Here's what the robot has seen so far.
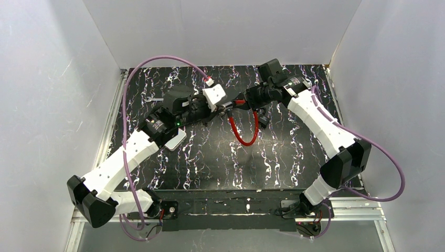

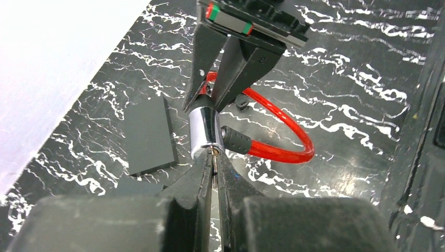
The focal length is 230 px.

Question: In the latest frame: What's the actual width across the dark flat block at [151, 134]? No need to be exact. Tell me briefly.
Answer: Somewhere near 106 mm.

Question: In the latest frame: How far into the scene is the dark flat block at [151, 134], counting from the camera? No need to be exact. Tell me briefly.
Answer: Close to 481 mm.

